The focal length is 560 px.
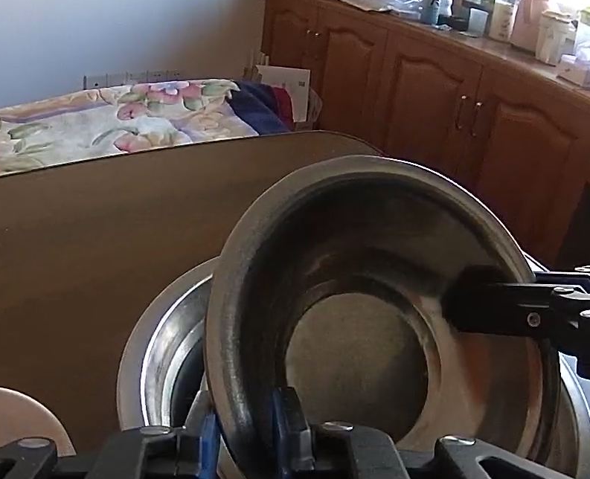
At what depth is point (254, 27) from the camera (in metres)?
2.167

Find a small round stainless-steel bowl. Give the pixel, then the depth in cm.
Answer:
[384, 324], 20.4 cm

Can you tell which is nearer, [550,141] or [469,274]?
[469,274]

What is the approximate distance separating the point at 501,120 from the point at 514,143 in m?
0.069

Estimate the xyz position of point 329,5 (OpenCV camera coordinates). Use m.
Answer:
(0.130, -0.807, 1.796)

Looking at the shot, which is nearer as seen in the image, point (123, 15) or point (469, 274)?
point (469, 274)

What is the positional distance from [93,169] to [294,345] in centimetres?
28.1

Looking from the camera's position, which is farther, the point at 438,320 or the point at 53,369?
the point at 53,369

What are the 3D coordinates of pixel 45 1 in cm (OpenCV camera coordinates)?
(-85.5, -85.6, 168.1)

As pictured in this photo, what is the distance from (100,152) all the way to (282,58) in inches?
48.68

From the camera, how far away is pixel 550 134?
3.966 feet

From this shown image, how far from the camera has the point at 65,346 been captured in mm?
247

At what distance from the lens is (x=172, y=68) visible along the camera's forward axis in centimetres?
207.8

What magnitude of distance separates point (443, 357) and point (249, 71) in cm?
198.5

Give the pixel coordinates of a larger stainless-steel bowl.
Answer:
(164, 346)

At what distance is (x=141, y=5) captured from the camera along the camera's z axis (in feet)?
6.178

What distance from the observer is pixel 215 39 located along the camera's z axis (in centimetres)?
210.8

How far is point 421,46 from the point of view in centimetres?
150.3

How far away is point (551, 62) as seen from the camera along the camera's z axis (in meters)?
1.355
